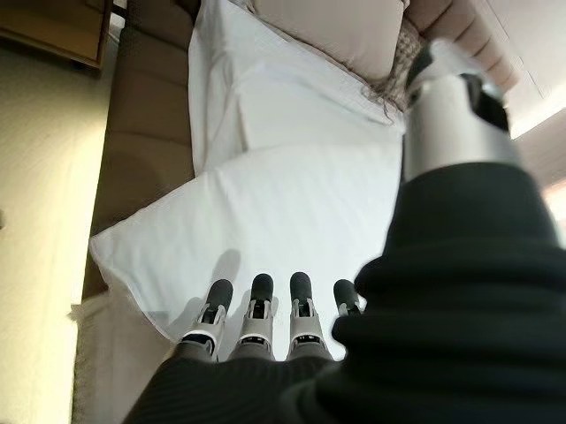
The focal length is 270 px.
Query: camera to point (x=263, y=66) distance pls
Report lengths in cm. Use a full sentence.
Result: From where the picture was taken, point (x=263, y=66) is about 58.4 cm away.
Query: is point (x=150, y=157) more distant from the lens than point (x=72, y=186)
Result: nope
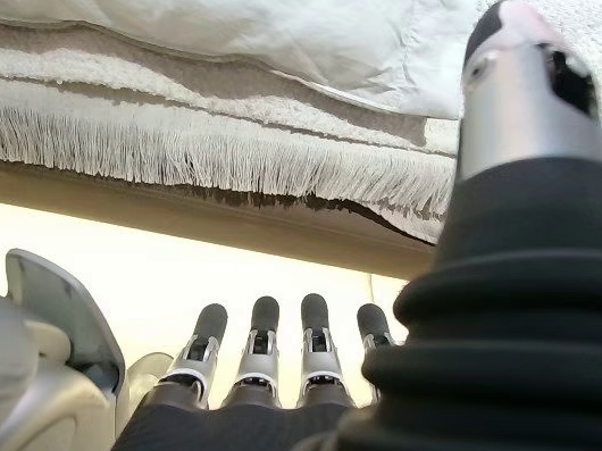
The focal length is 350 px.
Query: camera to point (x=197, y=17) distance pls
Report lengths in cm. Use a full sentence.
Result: From where the picture was taken, point (x=197, y=17) is about 18.0 cm away.
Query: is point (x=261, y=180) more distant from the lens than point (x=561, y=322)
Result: yep
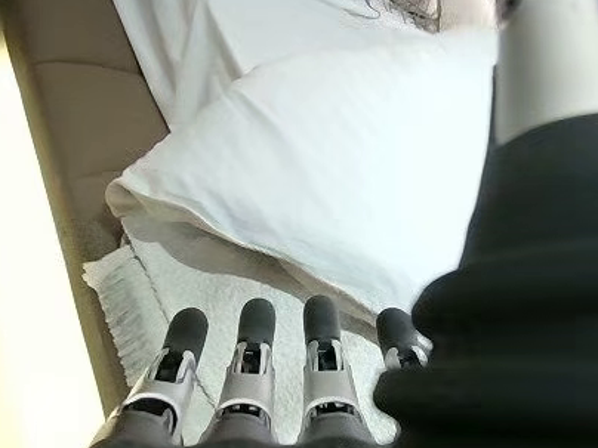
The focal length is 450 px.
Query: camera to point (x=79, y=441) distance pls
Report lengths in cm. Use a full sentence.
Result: From where the picture was taken, point (x=79, y=441) is about 56.7 cm away.
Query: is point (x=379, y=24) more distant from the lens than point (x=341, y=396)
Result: yep
